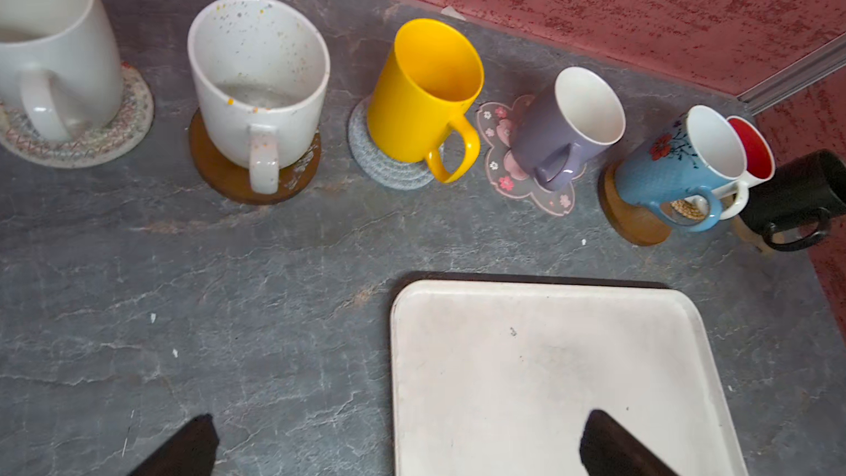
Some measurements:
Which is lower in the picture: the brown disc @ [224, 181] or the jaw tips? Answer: the jaw tips
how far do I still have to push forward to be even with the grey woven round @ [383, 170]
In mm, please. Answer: approx. 287 mm
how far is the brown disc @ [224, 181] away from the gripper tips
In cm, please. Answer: approx. 26.9 cm
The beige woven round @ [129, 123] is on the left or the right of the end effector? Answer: left
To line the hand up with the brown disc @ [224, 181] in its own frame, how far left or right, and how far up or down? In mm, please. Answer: left 143 mm, down 23 mm
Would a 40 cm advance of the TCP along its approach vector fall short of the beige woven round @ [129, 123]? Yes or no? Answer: no
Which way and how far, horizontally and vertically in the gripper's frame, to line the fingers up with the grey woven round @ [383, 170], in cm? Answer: left 1.5 cm, down 3.6 cm
